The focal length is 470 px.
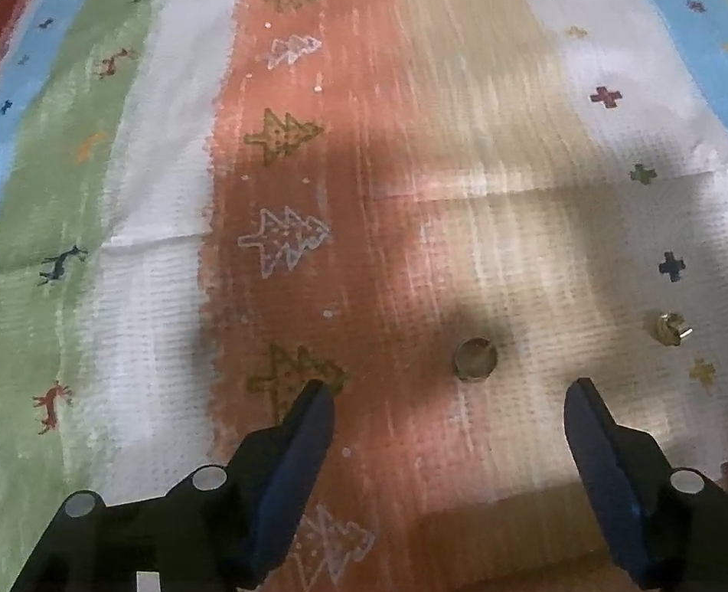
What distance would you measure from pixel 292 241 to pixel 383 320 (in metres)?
0.057

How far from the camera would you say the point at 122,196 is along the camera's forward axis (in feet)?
0.790

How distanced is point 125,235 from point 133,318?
0.048m

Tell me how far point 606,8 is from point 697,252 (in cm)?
20.3

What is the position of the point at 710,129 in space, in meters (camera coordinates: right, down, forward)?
(0.212, -0.105, 0.221)

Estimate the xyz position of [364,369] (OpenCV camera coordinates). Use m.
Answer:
(0.000, 0.031, 0.197)

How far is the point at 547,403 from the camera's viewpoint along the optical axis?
0.187 meters

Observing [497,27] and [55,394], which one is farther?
[497,27]

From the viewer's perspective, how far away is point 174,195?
0.771ft

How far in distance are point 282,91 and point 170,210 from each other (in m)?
0.093

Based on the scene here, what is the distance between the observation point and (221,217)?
227 millimetres

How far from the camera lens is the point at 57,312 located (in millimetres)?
221

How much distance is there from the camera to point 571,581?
0.138 metres

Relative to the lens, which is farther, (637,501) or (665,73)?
(665,73)

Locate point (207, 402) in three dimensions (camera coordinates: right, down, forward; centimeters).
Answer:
(-7.0, 4.6, 19.7)

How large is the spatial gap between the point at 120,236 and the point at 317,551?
0.183m

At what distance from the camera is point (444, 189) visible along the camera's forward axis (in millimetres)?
224

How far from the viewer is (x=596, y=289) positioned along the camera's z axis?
20.1 cm

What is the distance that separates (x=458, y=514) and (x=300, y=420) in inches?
4.07

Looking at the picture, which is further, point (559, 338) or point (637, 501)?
point (559, 338)

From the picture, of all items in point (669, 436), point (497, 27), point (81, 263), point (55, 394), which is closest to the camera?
point (669, 436)

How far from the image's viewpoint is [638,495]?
0.069 m

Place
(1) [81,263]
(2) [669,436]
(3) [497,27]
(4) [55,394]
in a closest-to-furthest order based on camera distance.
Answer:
(2) [669,436] < (4) [55,394] < (1) [81,263] < (3) [497,27]
